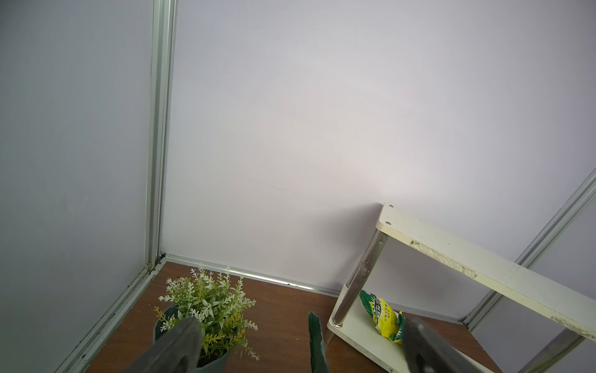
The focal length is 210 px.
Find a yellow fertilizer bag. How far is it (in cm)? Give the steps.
Pixel: (390, 321)
Endpoints: (375, 326), (388, 305)
Span in pixels = sqrt((388 - 375)^2 + (326 - 305)^2) = 25 px
Actual span: about 6.2 cm
Depth = focal length * actual span / span in pixels = 210 * 6.2 / 25 = 52.1 cm
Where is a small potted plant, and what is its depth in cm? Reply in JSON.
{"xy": [205, 298], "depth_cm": 34.7}
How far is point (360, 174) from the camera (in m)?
0.57
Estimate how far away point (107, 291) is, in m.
0.46
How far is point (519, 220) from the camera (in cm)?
64.9
